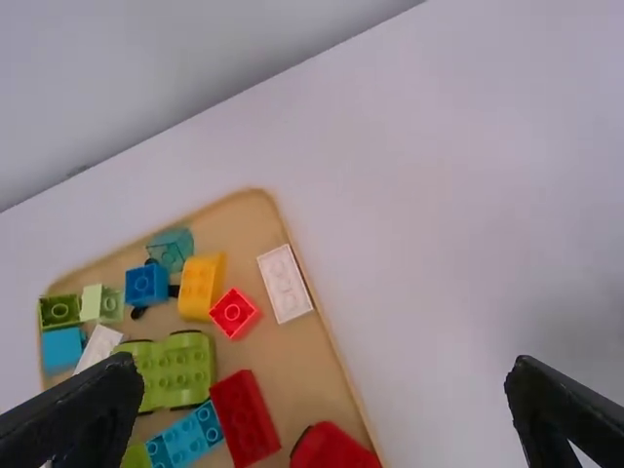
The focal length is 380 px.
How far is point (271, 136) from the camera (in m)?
0.404
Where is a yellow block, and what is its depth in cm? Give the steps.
Location: (202, 272)
Edge pixels: (196, 320), (205, 257)
Apparent span = sqrt((205 - 196)^2 + (320 - 257)^2) = 64 px
True span ≈ 5.6 cm
Depth = focal length * true span / apparent span = 380 * 5.6 / 64 = 33.2 cm
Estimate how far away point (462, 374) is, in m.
0.288
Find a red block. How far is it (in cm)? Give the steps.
Location: (252, 439)
Edge pixels: (222, 426), (267, 410)
Apparent span = sqrt((267 - 222)^2 + (426 - 410)^2) = 48 px
True span ≈ 3.5 cm
Depth = focal length * true span / apparent span = 380 * 3.5 / 48 = 27.7 cm
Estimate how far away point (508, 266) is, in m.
0.307
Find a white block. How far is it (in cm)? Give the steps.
Location: (287, 290)
Edge pixels: (272, 251), (296, 317)
Apparent span = sqrt((296 - 272)^2 + (317 - 251)^2) = 70 px
True span ≈ 6.3 cm
Depth = focal length * true span / apparent span = 380 * 6.3 / 70 = 34.2 cm
